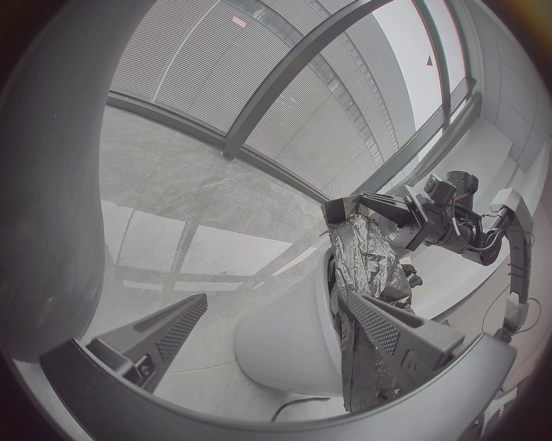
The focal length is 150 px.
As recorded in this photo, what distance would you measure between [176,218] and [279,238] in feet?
1.23

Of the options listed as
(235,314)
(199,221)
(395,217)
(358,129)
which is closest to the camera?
(395,217)

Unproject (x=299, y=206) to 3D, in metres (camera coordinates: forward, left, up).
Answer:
(0.962, -0.155, 0.096)

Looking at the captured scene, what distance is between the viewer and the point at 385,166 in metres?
1.40

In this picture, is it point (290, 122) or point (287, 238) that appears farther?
point (290, 122)

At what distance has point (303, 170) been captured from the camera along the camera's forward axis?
1177 millimetres

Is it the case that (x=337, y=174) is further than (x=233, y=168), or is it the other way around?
(x=337, y=174)

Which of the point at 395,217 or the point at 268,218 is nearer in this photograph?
the point at 395,217

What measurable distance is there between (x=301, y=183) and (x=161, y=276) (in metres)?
1.16

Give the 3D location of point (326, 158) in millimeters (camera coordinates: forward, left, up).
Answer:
(1143, -423, 515)

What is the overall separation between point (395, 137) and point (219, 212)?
1.75 meters

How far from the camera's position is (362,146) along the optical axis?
113.1cm

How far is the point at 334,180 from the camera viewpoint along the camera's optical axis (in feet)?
4.54

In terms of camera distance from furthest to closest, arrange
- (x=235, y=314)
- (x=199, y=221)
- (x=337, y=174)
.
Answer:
(x=337, y=174), (x=199, y=221), (x=235, y=314)

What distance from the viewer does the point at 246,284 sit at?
0.36 m

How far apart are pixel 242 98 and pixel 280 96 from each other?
210mm

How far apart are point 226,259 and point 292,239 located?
34.0 centimetres

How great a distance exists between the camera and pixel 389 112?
884mm

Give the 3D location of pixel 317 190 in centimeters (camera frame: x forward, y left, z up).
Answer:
(139.5, -40.1, 29.4)

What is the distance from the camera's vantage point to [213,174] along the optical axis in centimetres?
57.2

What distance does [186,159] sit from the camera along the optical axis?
1.687 feet

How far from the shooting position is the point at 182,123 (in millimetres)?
592

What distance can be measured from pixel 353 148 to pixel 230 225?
1234mm
